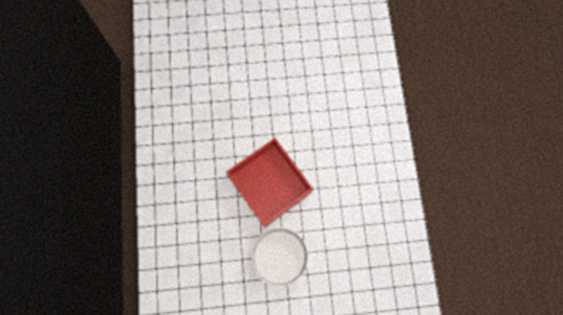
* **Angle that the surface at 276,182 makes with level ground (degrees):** 0
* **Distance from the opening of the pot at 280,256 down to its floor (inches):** 1.7
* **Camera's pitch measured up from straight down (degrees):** 13
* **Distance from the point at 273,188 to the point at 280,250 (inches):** 5.1
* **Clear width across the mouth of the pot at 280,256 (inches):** 4.3
